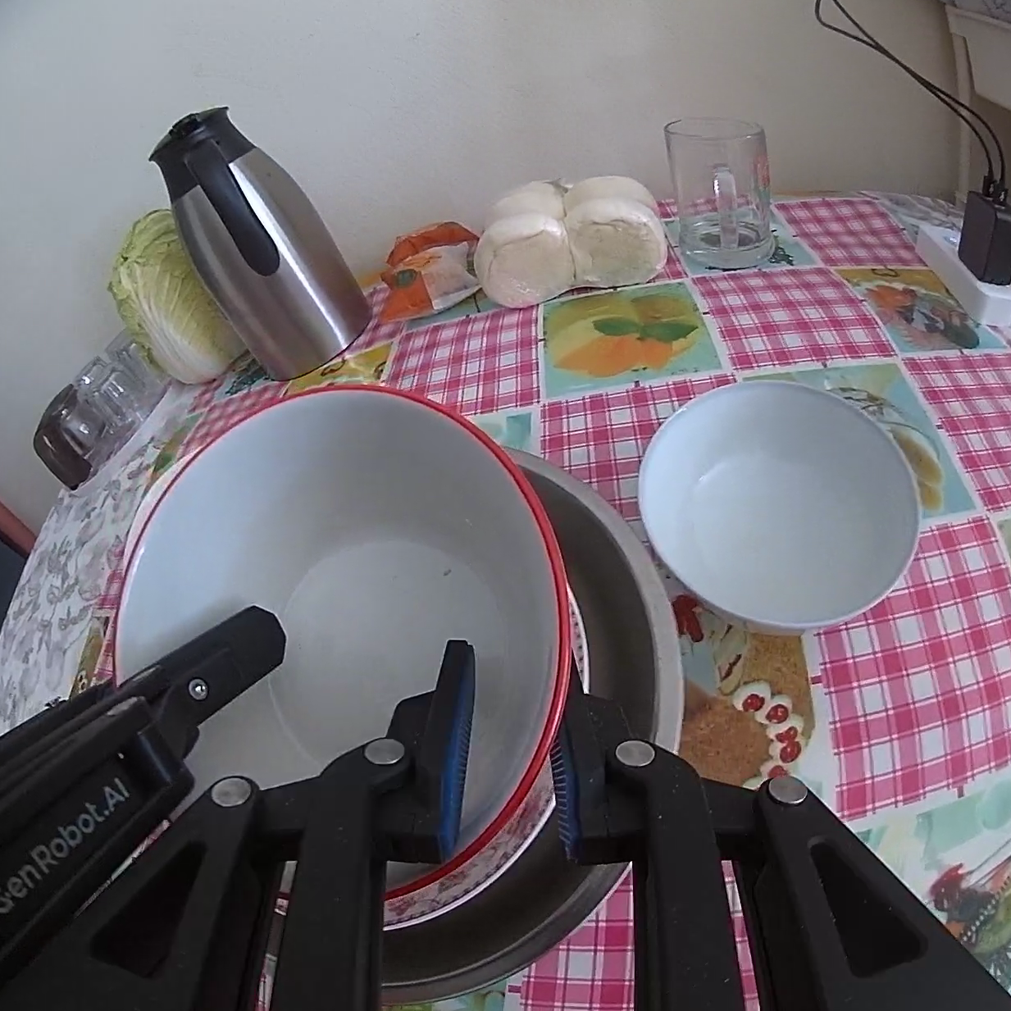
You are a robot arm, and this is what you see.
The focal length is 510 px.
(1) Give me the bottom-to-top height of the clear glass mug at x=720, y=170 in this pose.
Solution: roughly 10.8 cm
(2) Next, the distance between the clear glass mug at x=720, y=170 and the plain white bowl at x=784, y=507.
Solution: roughly 24.5 cm
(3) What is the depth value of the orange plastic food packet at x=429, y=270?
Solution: roughly 38.0 cm
